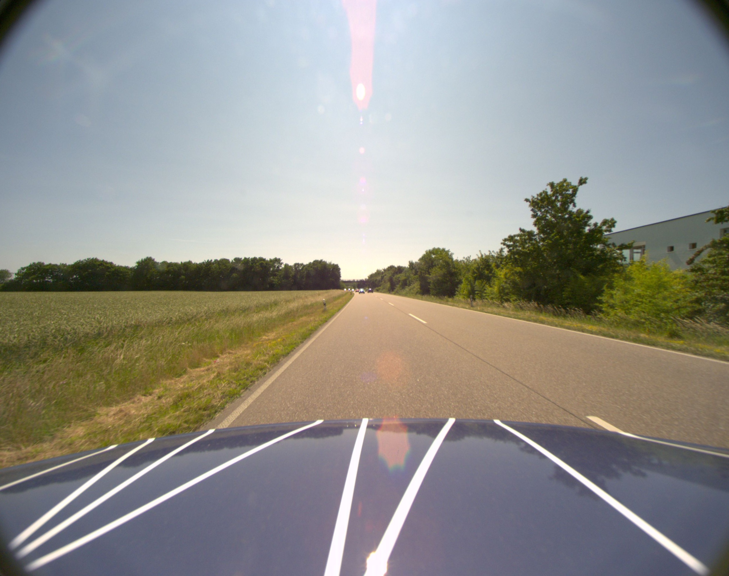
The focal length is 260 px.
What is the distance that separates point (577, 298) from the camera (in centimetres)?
1356

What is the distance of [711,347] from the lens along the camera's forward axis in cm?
662

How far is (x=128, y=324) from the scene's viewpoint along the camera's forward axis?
31.8 feet

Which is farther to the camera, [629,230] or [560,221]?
[629,230]

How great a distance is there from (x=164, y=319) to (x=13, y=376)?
17.9 ft

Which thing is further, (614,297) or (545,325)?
(614,297)

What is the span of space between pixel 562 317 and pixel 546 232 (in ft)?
17.1

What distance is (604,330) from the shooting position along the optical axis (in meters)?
9.51

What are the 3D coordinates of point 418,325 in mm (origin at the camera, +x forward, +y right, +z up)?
(10763, 2199, -1468)

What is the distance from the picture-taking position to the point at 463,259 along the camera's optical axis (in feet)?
141

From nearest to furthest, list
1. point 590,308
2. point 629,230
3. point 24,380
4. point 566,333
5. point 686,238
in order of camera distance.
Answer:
point 24,380 → point 566,333 → point 590,308 → point 686,238 → point 629,230

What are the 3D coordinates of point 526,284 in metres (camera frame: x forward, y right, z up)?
(17.33, 10.85, 0.42)

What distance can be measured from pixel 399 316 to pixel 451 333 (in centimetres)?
550

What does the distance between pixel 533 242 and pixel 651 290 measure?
6161mm

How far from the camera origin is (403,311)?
17281 millimetres

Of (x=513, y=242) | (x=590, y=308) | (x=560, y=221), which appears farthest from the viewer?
(x=513, y=242)

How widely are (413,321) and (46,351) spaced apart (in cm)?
1192

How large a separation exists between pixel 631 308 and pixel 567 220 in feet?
22.4

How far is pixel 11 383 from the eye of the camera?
5.30 m

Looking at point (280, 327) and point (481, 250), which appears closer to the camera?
point (280, 327)

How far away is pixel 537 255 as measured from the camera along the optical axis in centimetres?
1492

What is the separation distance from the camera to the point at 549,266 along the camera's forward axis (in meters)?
15.2

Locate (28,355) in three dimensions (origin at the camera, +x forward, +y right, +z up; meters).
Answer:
(6.08, -8.02, -1.54)
